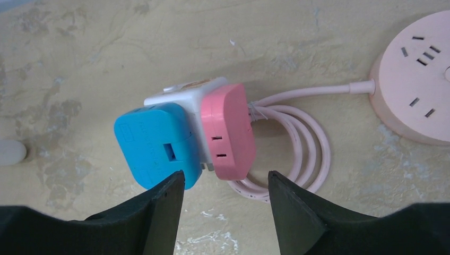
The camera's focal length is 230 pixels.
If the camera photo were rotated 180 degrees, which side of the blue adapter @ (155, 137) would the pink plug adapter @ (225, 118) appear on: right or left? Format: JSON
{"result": "left"}
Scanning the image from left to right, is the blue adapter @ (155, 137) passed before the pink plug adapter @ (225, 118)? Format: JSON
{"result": "yes"}
